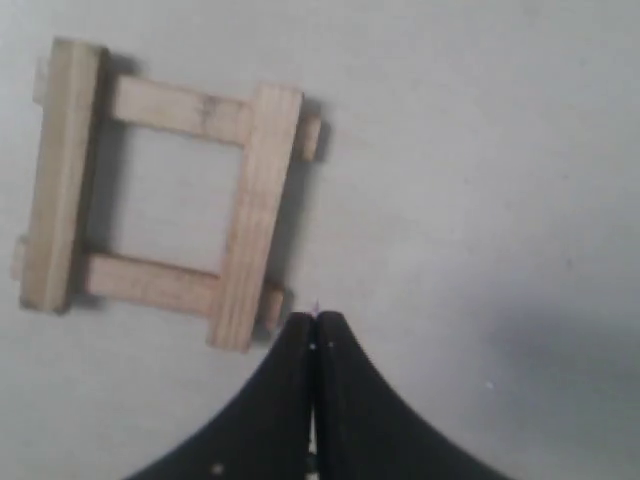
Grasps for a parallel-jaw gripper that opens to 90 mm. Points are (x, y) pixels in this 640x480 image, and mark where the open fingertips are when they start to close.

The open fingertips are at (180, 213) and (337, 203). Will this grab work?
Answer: Yes

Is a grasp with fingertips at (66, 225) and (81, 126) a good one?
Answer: No

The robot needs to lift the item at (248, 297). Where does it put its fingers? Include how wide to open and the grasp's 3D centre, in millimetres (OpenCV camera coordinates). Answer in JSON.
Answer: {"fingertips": [[22, 165], [125, 188]], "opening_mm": 40, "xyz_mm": [-97, -17, 197]}

